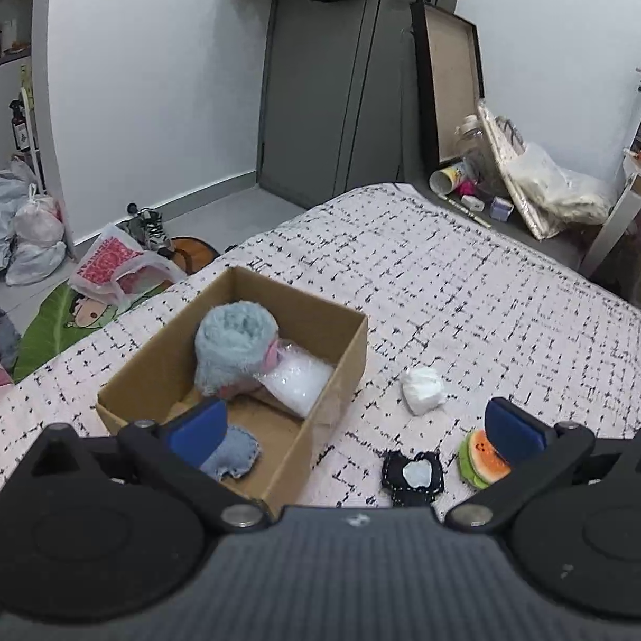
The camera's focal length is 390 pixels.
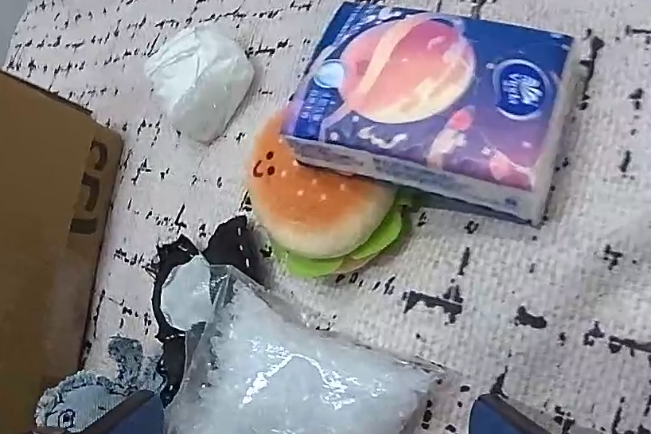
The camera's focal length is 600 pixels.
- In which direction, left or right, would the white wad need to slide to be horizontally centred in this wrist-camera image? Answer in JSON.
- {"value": "right"}
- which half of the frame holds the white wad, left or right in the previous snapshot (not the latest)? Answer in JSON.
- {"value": "right"}
